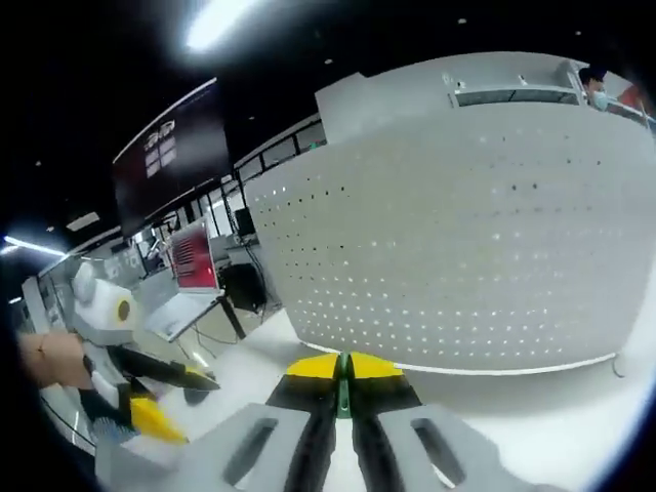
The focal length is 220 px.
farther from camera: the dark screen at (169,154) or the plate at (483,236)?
The dark screen
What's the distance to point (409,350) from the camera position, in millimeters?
317 mm
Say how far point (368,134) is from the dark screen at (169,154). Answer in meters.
0.634 m
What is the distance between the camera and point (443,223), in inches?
8.8 in
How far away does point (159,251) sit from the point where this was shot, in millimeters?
3487 mm
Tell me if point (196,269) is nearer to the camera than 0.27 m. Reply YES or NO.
NO
